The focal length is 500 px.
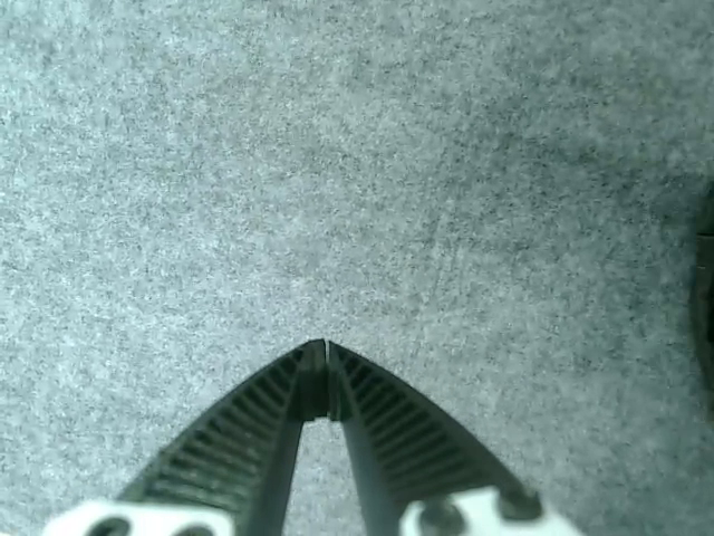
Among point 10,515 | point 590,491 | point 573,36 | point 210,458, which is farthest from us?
point 10,515

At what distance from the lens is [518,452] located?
0.830 ft

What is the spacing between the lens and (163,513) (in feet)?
0.246

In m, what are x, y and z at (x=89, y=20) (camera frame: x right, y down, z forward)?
(-0.130, -0.122, 0.248)

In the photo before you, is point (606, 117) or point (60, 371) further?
point (60, 371)

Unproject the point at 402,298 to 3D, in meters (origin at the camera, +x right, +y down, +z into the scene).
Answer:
(0.024, 0.015, 0.250)

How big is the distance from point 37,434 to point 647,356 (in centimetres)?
32.4

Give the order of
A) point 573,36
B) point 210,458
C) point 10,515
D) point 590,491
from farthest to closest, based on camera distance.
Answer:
point 10,515 → point 590,491 → point 573,36 → point 210,458

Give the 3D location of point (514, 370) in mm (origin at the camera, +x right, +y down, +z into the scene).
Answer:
(79, 50, 249)

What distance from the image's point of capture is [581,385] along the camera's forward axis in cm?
24.7

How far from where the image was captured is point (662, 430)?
24.6 cm

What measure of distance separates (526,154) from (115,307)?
22.1 cm

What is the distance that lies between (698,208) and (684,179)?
15mm

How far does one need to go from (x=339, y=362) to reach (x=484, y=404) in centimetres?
15.3

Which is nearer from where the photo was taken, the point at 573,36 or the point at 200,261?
the point at 573,36

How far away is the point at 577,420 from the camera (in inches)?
9.80

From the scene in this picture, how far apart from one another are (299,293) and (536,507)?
0.189 metres

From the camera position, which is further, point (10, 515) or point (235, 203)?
point (10, 515)

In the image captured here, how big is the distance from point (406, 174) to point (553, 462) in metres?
0.160

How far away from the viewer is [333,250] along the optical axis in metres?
0.251

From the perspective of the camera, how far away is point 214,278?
0.260 meters

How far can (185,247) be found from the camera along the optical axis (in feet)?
0.850

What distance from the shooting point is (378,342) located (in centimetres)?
25.4
